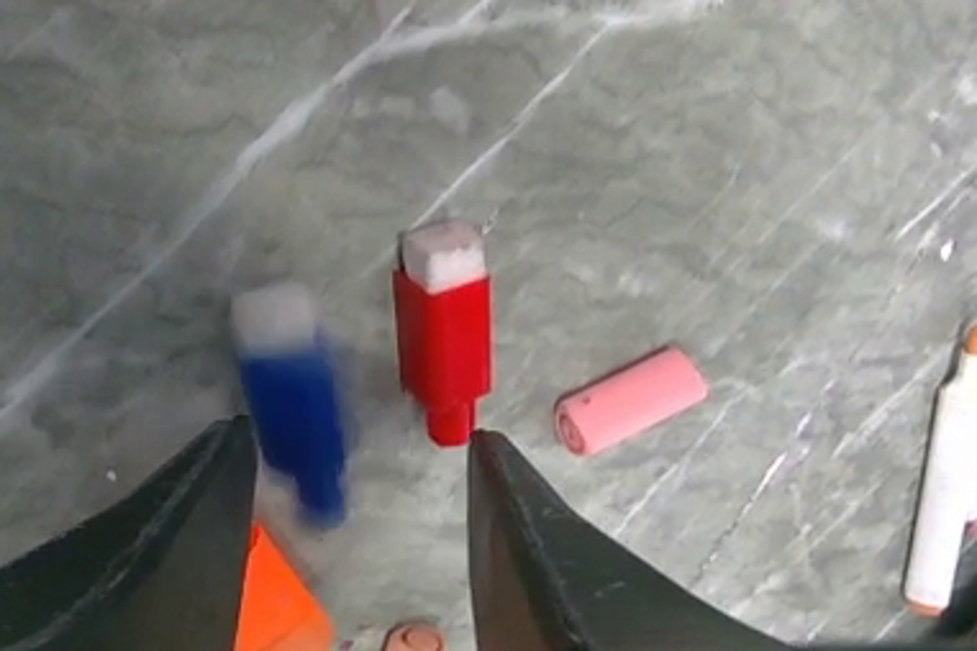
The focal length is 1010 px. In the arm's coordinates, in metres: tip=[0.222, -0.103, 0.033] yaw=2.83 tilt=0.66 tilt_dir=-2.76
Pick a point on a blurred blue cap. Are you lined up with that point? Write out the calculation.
Blurred blue cap: pixel (291, 406)
Spot straight below the gripper: (297, 381)
Offset right in the image: about -0.001 m
Offset up in the image: about -0.004 m
Image right, in the arm's axes = (cos(yaw), sin(yaw)) = (cos(2.83), sin(2.83)) = (-0.952, 0.307)
Image up, in the arm's axes = (-sin(yaw), cos(yaw)) = (-0.307, -0.952)
Move = offset right * image right + offset up * image up = -0.001 * (-0.952, 0.307) + (-0.004) * (-0.307, -0.952) = (0.002, 0.004) m
Goal = tip + move = (0.222, -0.103) + (0.002, 0.004) = (0.224, -0.099) m
Distance to move = sqrt(0.002^2 + 0.004^2) = 0.004 m
Lined up (within 0.02 m)? 0.004 < 0.02, so yes
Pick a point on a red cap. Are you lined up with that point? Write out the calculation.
Red cap: pixel (442, 331)
Spot straight below the gripper: (297, 381)
Offset right in the image: about 0.023 m
Offset up in the image: about 0.007 m
Image right, in the arm's axes = (cos(yaw), sin(yaw)) = (cos(2.83), sin(2.83)) = (-0.952, 0.307)
Image up, in the arm's axes = (-sin(yaw), cos(yaw)) = (-0.307, -0.952)
Move = offset right * image right + offset up * image up = 0.023 * (-0.952, 0.307) + 0.007 * (-0.307, -0.952) = (-0.024, 0.000) m
Goal = tip + move = (0.222, -0.103) + (-0.024, 0.000) = (0.198, -0.103) m
Distance to move = sqrt((-0.024)^2 + 0.000^2) = 0.024 m
Lined up (within 0.02 m)? 0.024 >= 0.02, so no
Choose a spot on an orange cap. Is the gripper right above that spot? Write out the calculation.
Orange cap: pixel (273, 626)
Spot straight below the gripper: (297, 381)
Offset right in the image: about -0.010 m
Offset up in the image: about -0.043 m
Image right, in the arm's axes = (cos(yaw), sin(yaw)) = (cos(2.83), sin(2.83)) = (-0.952, 0.307)
Image up, in the arm's axes = (-sin(yaw), cos(yaw)) = (-0.307, -0.952)
Move = offset right * image right + offset up * image up = -0.010 * (-0.952, 0.307) + (-0.043) * (-0.307, -0.952) = (0.023, 0.038) m
Goal = tip + move = (0.222, -0.103) + (0.023, 0.038) = (0.245, -0.065) m
Distance to move = sqrt(0.023^2 + 0.038^2) = 0.044 m
Lined up (within 0.02 m)? 0.044 >= 0.02, so no
